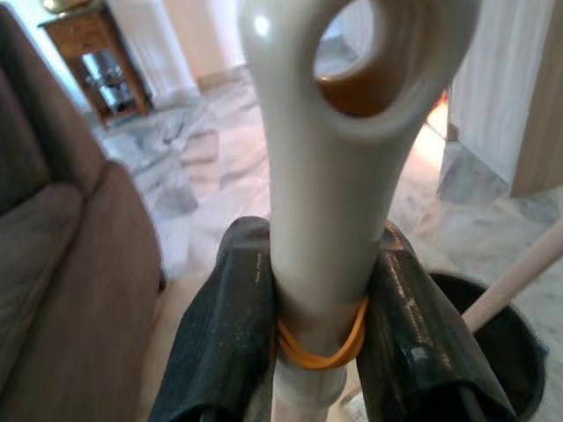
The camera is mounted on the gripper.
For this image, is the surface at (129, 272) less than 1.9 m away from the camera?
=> yes
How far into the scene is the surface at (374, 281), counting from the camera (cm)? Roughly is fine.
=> approximately 7 cm
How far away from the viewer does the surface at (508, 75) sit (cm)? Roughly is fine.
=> approximately 99 cm
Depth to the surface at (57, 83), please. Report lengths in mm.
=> approximately 875 mm
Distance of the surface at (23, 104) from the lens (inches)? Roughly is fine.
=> approximately 32 in
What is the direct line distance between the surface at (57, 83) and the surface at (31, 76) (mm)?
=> approximately 56 mm
